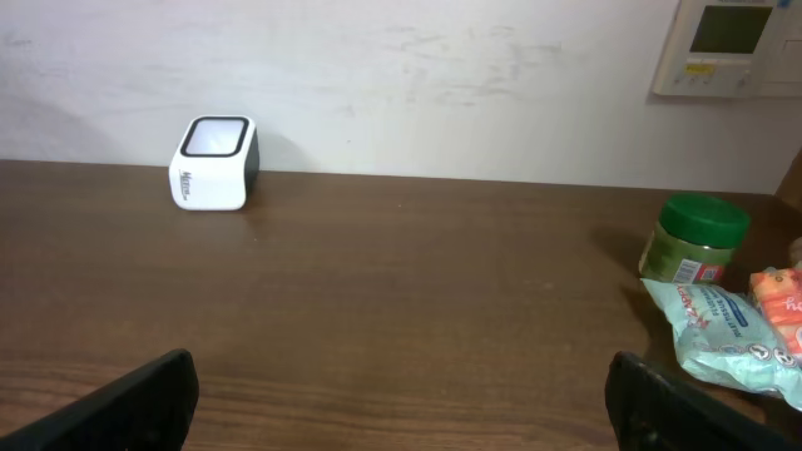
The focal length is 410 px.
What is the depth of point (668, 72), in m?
0.527
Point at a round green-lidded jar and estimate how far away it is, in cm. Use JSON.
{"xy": [703, 224], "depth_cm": 34.9}
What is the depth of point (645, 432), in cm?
8.1
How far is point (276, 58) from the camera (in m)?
0.557
